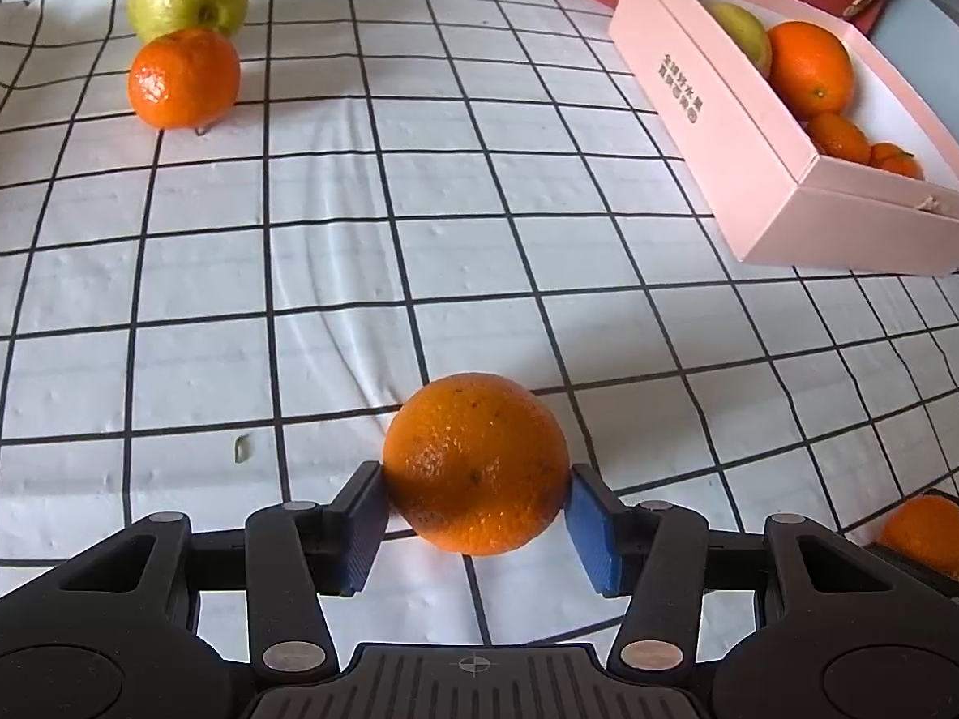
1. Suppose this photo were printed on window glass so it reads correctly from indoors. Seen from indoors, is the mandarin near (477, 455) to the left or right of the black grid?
right
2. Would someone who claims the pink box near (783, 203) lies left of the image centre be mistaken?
yes
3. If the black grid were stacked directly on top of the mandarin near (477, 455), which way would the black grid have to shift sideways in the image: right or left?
right
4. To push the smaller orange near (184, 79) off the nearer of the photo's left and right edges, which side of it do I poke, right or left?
right
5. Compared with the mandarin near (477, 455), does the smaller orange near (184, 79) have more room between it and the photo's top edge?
no
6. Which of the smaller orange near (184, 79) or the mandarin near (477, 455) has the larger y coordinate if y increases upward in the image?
the smaller orange
